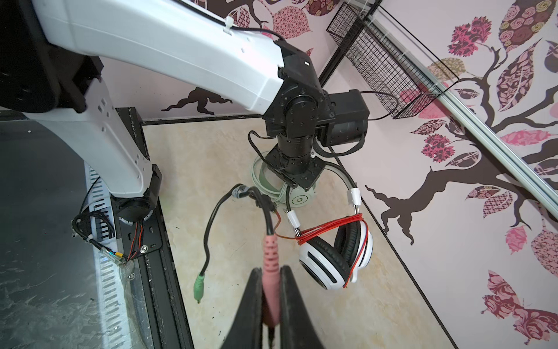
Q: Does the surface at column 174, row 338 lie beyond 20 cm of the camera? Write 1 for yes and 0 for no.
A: 1
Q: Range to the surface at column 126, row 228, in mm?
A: 435
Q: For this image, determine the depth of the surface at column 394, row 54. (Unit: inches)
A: 25.6
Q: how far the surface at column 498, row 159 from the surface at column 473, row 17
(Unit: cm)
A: 35.6
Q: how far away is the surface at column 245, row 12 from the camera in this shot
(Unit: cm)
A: 53.6
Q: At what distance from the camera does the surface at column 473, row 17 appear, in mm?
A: 510
